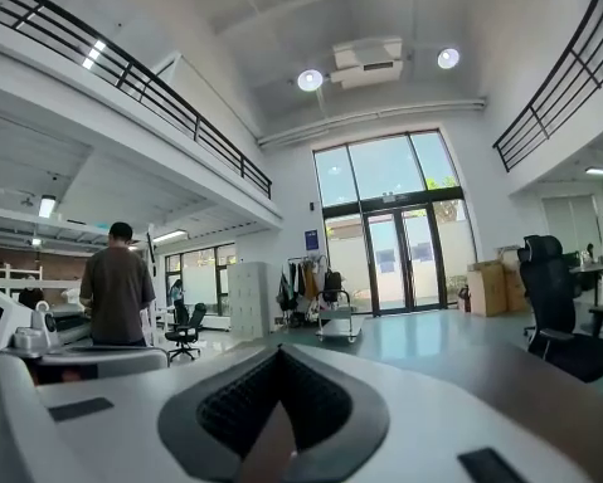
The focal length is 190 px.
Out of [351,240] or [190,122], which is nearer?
[190,122]

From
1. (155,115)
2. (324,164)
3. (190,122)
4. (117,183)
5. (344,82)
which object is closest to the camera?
(155,115)

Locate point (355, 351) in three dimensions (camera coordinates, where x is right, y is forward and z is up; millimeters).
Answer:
(771, 2361, -1501)

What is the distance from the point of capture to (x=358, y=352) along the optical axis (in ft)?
7.53

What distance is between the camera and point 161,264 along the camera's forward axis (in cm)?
530.7

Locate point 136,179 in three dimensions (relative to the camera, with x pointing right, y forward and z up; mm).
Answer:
(-2228, 1985, 890)

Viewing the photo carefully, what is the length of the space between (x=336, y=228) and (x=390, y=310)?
229.0 cm

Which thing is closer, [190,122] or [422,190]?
[190,122]

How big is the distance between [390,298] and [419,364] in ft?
8.17

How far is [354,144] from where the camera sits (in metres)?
4.83

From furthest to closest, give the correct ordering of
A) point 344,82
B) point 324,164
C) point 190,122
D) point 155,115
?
point 324,164 > point 344,82 > point 190,122 > point 155,115

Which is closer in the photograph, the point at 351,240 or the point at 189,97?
the point at 189,97

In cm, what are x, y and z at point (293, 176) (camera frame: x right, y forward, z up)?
(-17.7, 478.4, 167.9)

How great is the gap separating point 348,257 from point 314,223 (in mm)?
1129

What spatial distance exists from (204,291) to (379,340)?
4.75 m

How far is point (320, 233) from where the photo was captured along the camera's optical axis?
438.5 cm

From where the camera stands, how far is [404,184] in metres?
4.36

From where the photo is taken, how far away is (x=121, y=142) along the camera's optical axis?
1182mm

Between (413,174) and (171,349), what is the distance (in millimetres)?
6755

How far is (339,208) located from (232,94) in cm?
363.3

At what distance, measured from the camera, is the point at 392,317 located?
3780 mm

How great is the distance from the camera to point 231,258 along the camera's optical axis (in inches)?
198.06

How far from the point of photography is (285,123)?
16.088ft
